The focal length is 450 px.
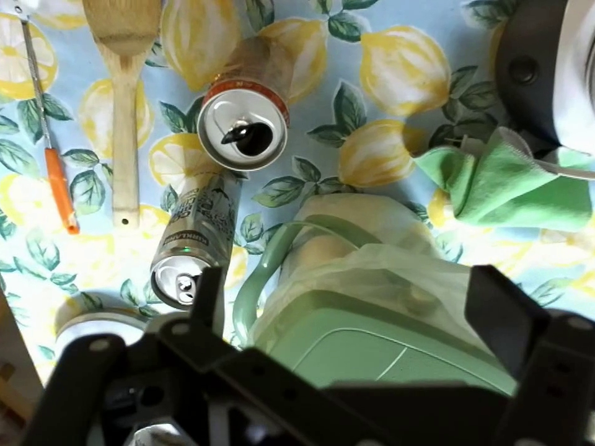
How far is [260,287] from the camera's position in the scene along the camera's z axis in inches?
16.10

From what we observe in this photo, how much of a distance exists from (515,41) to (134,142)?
1.116 feet

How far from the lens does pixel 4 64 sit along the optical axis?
0.389 meters

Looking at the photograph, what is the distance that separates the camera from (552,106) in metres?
0.382

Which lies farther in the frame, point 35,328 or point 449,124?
point 35,328

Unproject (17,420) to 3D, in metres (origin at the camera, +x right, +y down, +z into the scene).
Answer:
(-0.799, 0.564, 1.238)

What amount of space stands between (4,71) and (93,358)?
0.403m

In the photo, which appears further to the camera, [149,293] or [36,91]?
[149,293]

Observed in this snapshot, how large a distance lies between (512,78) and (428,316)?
0.754 ft

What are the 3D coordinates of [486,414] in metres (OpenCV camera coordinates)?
(0.036, 0.037, 0.090)

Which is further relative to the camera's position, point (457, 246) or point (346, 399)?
point (457, 246)

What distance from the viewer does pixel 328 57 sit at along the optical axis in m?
0.396

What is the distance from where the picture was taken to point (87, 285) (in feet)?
1.739

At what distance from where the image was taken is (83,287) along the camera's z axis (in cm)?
53.1

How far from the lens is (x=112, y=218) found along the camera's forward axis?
47.9 centimetres

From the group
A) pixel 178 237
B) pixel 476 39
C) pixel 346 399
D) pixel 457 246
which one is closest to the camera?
pixel 346 399

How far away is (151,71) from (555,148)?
0.368 metres

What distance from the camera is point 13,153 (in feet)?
1.428

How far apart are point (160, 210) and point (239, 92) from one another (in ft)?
0.827

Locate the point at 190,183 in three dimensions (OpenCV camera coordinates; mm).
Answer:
(-101, -38, 421)

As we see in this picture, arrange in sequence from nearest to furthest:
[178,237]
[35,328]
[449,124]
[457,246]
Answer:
1. [178,237]
2. [449,124]
3. [457,246]
4. [35,328]

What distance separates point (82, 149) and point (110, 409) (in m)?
0.400

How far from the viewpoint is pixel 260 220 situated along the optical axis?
1.579ft
